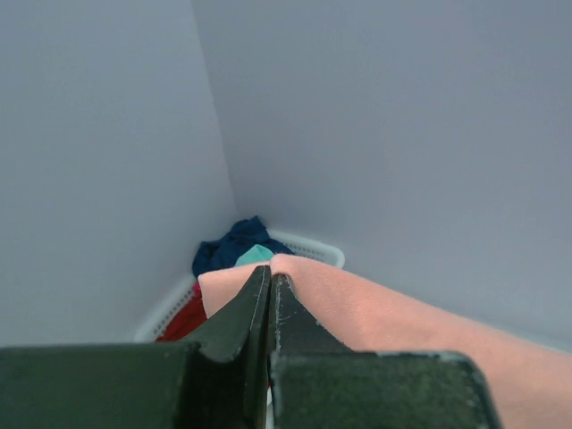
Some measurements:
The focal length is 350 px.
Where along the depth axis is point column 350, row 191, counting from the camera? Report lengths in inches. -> Approx. 24.2 in.
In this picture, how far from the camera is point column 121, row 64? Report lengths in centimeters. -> Approx. 45.9 cm.
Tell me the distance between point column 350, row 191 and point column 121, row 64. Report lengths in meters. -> Approx. 0.398 m.
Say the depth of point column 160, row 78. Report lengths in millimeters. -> Approx. 520 mm.
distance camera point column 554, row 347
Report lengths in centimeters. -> Approx. 60.0 cm.
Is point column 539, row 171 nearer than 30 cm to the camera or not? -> No.
